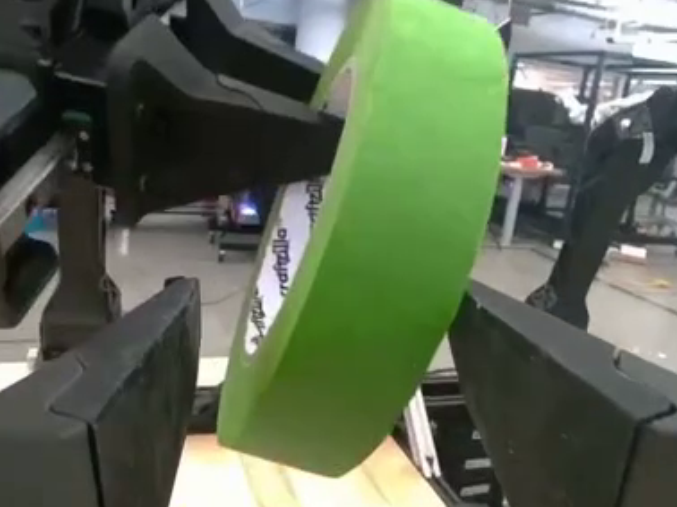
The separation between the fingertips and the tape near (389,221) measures 2.6 centimetres.
